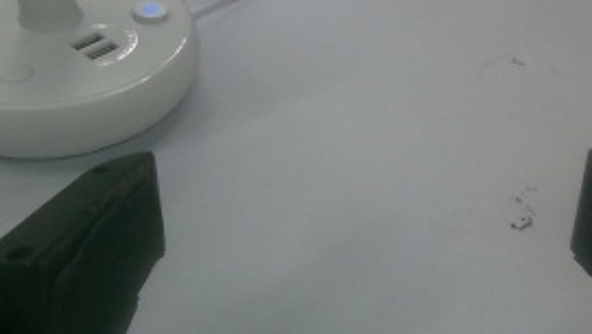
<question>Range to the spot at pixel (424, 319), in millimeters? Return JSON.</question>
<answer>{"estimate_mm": 165}</answer>
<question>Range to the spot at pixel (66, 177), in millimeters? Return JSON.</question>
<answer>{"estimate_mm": 185}</answer>
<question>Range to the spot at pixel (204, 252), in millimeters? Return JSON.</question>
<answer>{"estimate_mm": 172}</answer>
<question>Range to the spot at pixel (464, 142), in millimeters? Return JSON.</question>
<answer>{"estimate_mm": 228}</answer>
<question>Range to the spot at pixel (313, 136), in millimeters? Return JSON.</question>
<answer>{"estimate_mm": 217}</answer>
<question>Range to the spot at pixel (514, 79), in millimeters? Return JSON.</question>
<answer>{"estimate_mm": 270}</answer>
